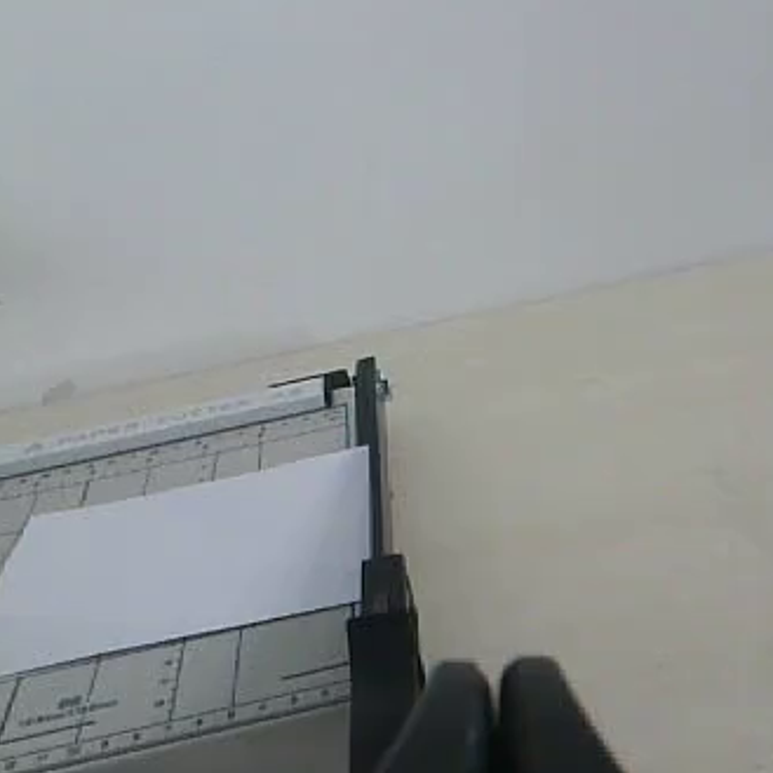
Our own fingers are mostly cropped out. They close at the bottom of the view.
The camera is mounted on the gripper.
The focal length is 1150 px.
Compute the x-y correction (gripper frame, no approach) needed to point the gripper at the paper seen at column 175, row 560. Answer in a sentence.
Aligning the claw with the paper seen at column 175, row 560 in the gripper's frame takes 5 inches to the left and 5 inches down.

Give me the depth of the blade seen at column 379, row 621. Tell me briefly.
14 inches, roughly.

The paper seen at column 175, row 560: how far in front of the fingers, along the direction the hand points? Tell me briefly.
Around 12 inches forward.

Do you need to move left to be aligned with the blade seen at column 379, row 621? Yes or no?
yes

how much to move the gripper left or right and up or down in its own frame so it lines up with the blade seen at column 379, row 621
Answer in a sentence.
It's 1 inch to the left and 4 inches down.

